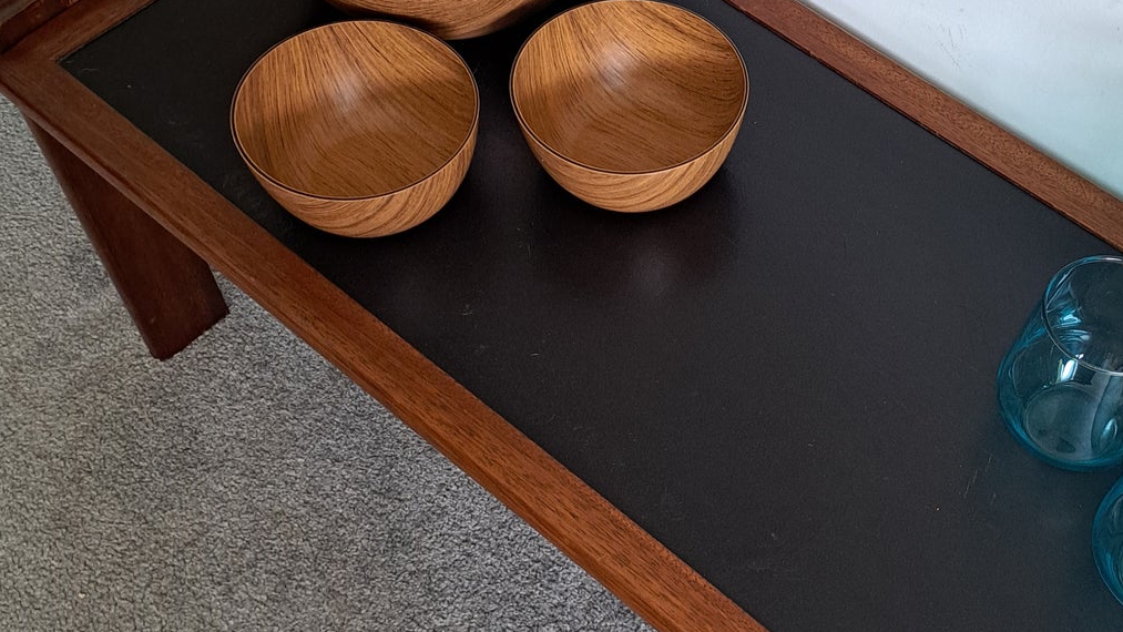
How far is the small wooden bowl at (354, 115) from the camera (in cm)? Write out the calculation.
Edges: (230, 123), (478, 123)
Physical size ≈ 17.4 cm
Apparent size = 478 − 230 = 248 px
Focal length ≈ 1400 px
Depth = focal length × physical size / apparent size = 1400 × 17.4 / 248 = 98.2 cm
